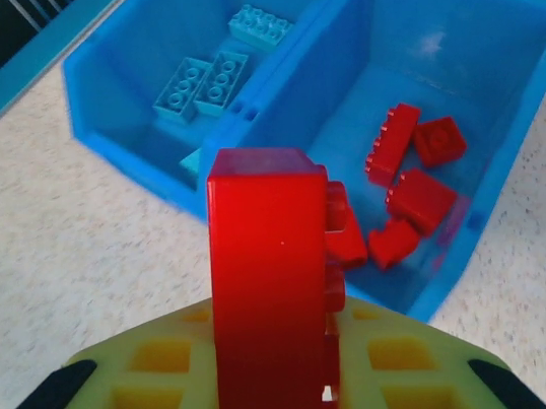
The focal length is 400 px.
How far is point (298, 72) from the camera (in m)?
0.271
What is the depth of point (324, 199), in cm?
6.5
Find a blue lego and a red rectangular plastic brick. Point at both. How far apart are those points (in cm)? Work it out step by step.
Blue lego: at (257, 27), depth ≈ 40.5 cm
Red rectangular plastic brick: at (421, 200), depth ≈ 29.0 cm
Difference across the image ≈ 20.9 cm
Depth difference = 40.5 − 29.0 = 11.5 cm
Distance = √(difference across the image² + depth difference²) = √(20.9² + 11.5²) = 23.9 cm
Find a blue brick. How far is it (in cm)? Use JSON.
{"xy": [221, 84], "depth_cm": 37.7}
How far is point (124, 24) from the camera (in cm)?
31.9
